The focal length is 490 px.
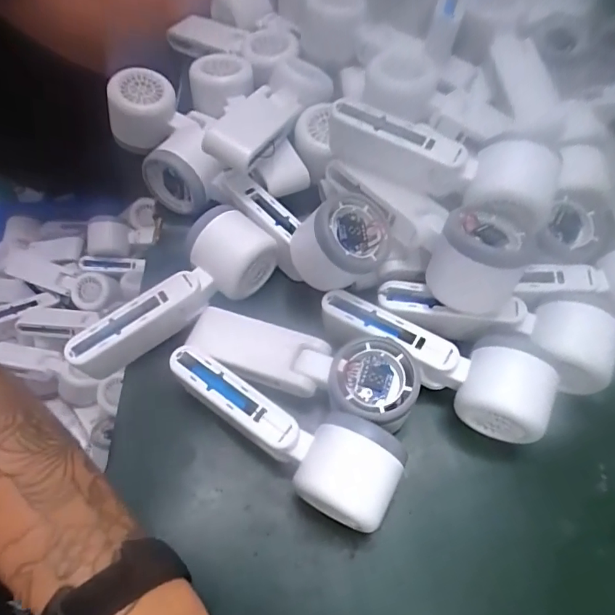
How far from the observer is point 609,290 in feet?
1.166

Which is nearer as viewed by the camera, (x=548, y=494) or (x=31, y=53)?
(x=548, y=494)

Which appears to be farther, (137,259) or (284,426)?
(137,259)

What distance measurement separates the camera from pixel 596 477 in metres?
0.335

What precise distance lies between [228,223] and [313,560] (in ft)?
0.778

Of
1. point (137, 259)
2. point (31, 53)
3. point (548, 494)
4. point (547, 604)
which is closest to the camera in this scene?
point (547, 604)

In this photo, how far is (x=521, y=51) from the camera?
1.374ft

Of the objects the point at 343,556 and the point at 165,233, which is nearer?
the point at 343,556

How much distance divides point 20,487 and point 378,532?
212mm

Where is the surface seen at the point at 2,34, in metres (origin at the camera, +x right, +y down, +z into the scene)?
(-0.289, -0.258, 0.466)

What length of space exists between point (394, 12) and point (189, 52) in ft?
0.681

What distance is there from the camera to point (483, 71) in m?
0.424

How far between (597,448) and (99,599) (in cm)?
32.2

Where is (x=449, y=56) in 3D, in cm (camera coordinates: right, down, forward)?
(11.6, -20.6, 40.3)

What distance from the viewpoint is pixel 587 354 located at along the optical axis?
33.1 cm

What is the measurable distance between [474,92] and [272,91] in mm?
171

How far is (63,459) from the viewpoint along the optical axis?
0.909 ft

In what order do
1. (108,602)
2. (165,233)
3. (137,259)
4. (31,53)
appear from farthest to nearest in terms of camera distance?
1. (137,259)
2. (31,53)
3. (165,233)
4. (108,602)

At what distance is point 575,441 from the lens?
1.135 ft

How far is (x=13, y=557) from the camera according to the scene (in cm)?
24.1

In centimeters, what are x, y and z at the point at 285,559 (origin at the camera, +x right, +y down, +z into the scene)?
(-1.4, 15.9, 31.0)

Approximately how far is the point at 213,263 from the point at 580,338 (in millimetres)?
262

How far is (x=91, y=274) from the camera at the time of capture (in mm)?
681
